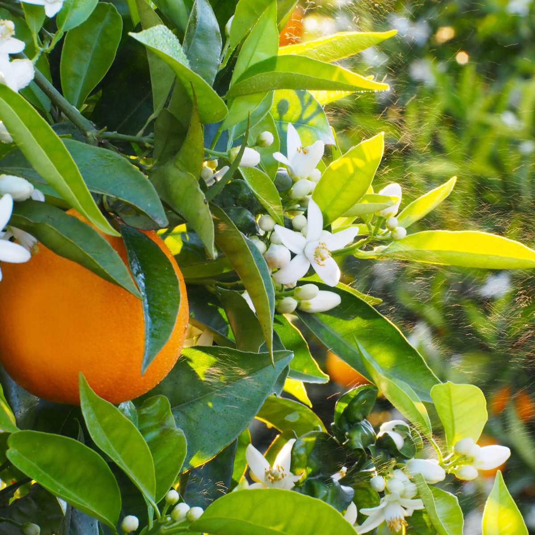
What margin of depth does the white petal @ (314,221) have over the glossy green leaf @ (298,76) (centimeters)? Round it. 6
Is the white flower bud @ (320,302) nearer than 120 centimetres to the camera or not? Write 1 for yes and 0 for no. 1
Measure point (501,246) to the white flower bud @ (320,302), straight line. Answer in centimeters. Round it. 9
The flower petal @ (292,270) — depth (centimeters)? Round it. 47
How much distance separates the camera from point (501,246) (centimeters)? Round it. 49
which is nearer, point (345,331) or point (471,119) point (345,331)
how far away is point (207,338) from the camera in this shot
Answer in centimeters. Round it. 51
